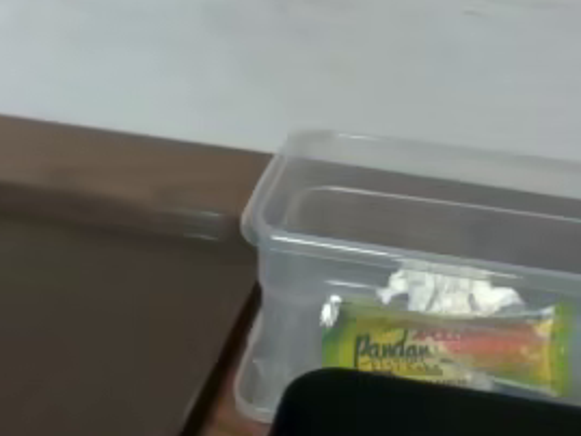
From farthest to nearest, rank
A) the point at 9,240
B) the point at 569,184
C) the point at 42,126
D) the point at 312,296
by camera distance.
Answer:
the point at 42,126, the point at 9,240, the point at 569,184, the point at 312,296

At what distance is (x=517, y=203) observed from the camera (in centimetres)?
38.8

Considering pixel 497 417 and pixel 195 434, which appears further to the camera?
pixel 195 434

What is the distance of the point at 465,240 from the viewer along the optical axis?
0.40 m

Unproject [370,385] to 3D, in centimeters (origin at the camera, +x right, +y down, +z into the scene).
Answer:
(3.5, 7.3, 30.2)

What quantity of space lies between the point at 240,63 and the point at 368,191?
25.3 cm

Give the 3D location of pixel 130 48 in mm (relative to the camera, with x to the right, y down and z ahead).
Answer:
(-135, -145, 626)

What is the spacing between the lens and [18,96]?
0.68 m

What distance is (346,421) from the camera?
0.31 m

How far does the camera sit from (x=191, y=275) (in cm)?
44.3

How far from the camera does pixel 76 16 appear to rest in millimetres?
626

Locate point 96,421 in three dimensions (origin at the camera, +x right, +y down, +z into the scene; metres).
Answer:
(-0.090, 0.095, 0.327)

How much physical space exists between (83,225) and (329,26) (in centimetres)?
24.7

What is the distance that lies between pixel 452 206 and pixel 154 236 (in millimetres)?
207

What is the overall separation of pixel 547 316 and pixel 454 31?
27.3cm

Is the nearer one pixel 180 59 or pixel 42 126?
pixel 180 59

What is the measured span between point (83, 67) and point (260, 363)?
390 mm

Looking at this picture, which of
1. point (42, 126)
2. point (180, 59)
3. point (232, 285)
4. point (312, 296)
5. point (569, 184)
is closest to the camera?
point (312, 296)

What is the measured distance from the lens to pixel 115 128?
66.5 centimetres

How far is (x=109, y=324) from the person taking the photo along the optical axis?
39.4 centimetres

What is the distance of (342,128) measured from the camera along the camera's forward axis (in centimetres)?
60.6

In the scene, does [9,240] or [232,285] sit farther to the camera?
[9,240]

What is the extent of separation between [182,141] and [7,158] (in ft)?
0.47
